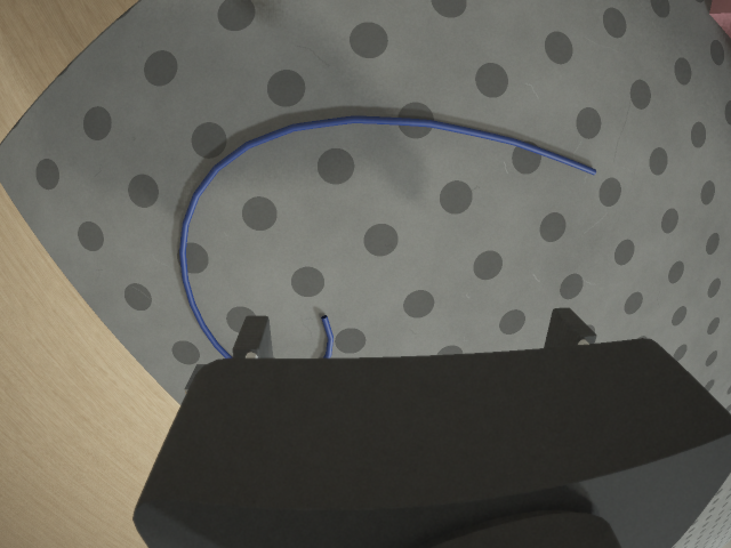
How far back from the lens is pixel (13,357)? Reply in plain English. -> It's about 121.9 cm away.
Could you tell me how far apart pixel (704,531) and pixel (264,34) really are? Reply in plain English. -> Around 104.5 cm, point to point.
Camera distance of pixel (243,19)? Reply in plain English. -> Its depth is about 14.8 cm.
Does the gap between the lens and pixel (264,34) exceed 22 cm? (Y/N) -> N
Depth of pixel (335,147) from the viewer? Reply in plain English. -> 17.7 cm or so.
